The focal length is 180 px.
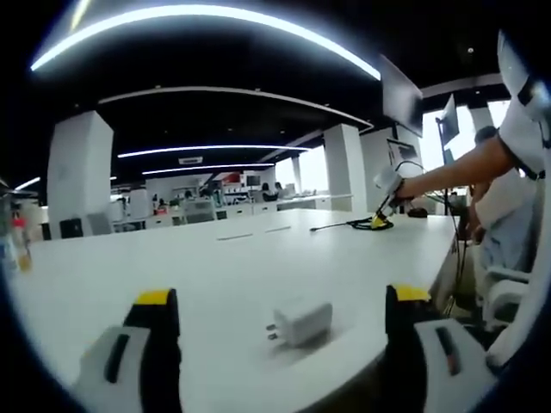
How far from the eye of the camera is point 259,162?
6518mm

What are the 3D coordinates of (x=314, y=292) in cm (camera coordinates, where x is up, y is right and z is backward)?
(-12.0, 4.9, -22.6)

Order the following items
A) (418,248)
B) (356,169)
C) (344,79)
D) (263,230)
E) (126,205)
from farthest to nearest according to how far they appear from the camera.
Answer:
(356,169) → (344,79) → (126,205) → (263,230) → (418,248)

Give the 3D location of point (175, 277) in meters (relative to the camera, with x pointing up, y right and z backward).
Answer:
(-0.140, -0.202, -0.292)

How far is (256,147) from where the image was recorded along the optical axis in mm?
5562

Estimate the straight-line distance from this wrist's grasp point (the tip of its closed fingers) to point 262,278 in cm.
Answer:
18.3

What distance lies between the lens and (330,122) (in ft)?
14.83

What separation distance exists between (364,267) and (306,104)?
3779 mm

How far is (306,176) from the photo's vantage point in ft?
20.58

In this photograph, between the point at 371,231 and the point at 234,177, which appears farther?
the point at 234,177

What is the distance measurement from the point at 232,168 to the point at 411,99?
6.13 meters

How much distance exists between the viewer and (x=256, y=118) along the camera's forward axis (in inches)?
152.31

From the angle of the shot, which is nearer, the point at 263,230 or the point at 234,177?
the point at 263,230

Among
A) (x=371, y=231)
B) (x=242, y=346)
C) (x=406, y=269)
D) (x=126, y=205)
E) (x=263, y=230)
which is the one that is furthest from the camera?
(x=126, y=205)

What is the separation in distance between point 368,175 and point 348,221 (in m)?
4.92

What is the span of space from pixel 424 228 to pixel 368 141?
17.502 feet

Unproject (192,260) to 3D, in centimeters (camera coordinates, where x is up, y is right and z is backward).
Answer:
(-13.4, -21.3, -39.6)

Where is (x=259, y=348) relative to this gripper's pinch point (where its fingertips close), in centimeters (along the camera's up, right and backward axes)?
(-8.2, -1.6, -0.6)

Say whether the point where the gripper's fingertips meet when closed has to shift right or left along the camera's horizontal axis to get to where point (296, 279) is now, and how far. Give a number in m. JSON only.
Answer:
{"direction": "right", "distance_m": 0.031}

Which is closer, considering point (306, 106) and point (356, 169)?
point (306, 106)

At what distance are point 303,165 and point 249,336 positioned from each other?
6387 mm

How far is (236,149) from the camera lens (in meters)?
5.57

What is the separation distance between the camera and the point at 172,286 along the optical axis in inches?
10.05

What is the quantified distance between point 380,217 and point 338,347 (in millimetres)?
457

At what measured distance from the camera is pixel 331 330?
0.14 m

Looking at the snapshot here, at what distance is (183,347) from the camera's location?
119 mm

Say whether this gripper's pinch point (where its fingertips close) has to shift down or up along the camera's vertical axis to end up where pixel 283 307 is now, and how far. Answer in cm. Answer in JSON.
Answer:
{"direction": "down", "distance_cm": 3.9}
